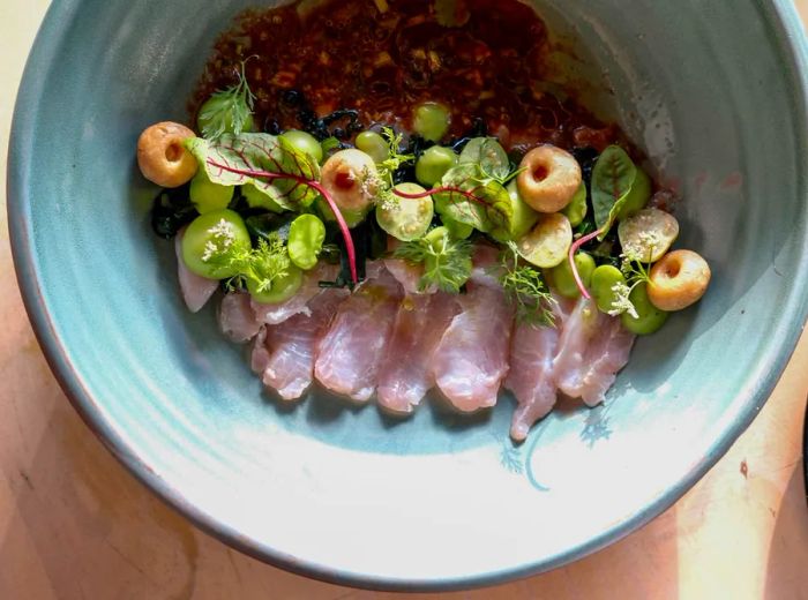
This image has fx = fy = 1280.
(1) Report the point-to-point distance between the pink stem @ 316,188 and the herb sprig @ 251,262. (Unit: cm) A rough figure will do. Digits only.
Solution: 3
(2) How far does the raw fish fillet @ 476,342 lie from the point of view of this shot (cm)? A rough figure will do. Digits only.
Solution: 40
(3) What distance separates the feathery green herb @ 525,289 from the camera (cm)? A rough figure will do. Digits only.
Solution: 39
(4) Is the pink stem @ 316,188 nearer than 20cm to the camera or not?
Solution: no
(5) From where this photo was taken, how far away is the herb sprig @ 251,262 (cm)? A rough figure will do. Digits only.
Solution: 38
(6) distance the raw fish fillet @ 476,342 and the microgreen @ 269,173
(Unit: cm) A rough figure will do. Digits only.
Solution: 8
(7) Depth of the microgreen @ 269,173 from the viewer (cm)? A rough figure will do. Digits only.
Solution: 38
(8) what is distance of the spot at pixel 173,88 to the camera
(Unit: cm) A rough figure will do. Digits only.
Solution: 39
